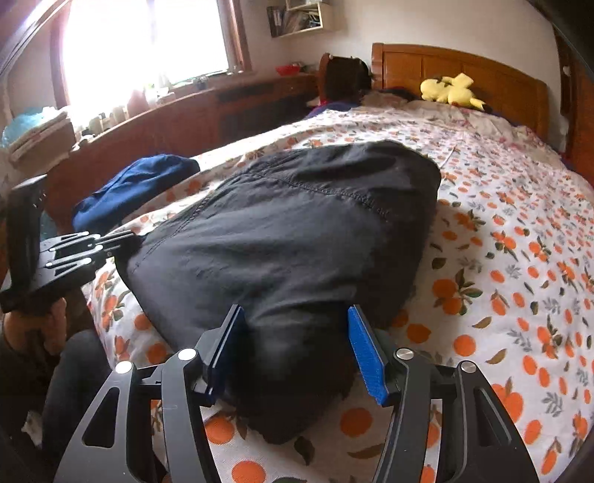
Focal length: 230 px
Can you tell me which is farther away, point (287, 182) or the black garment at (290, 238)? Use a full sentence.
As for point (287, 182) and the black garment at (290, 238), the farther away is point (287, 182).

Is point (369, 112) more in the foreground than point (266, 109)? Reply YES or NO.
YES

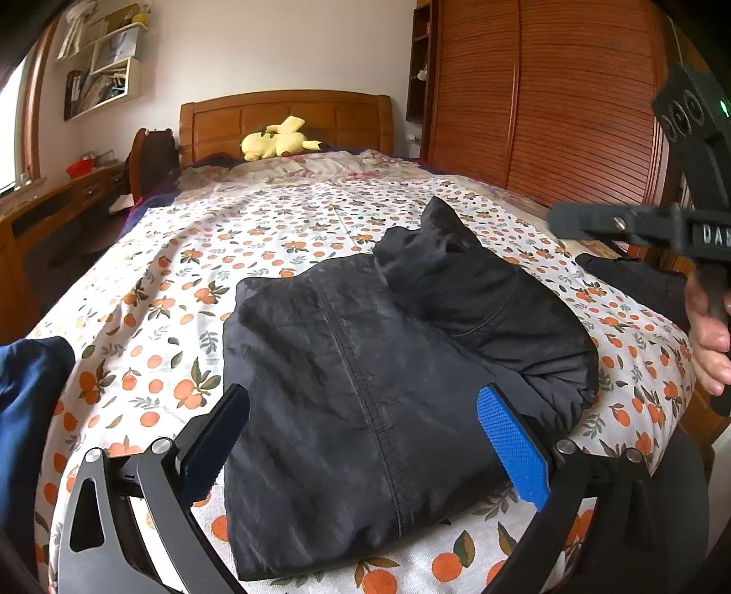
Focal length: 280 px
Can you tell me which is farther away, point (167, 278) or the jacket at (366, 389)? Use a full sentence.
As for point (167, 278) and the jacket at (366, 389), the farther away is point (167, 278).

Is point (360, 196) more in the foreground than point (160, 353)? Reply YES or NO.
NO

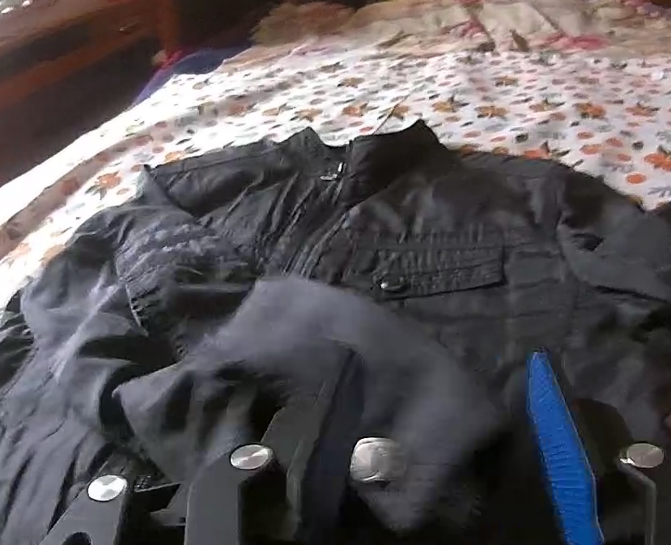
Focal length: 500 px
Can you tell me which is farther away, the jacket at (417, 245) or point (240, 504)? Use a full sentence.
As for the jacket at (417, 245) and point (240, 504), the farther away is the jacket at (417, 245).

Is point (501, 223) more in the foreground than point (612, 244)? Reply YES or NO.
NO

